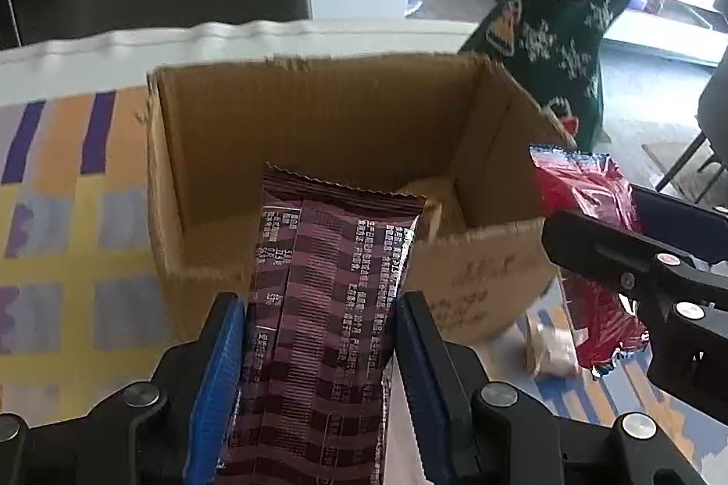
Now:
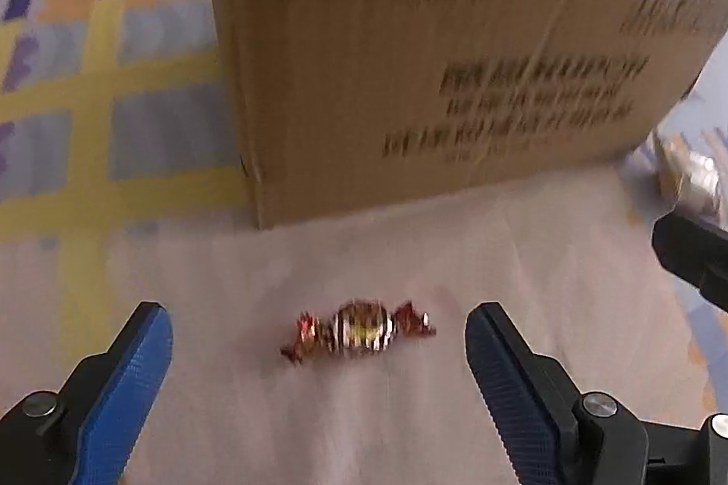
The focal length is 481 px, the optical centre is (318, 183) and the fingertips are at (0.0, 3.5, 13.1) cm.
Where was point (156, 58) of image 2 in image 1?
[128, 247]
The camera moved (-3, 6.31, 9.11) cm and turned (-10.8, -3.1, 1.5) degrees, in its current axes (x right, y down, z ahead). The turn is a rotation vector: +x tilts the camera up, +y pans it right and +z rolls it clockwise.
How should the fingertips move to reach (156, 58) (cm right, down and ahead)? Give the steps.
Match in image 1: (128, 247)
Lens distortion: too large to triangulate
Depth ≈ 28.3 cm
Right of the camera ≈ -10.2 cm
Down from the camera ≈ -7.9 cm
Offset = (right, down, depth) - fingertips = (-10.2, -7.9, 28.3) - (0.0, 3.5, 13.1) = (-10.2, -11.4, 15.2) cm
Between the fingers? no
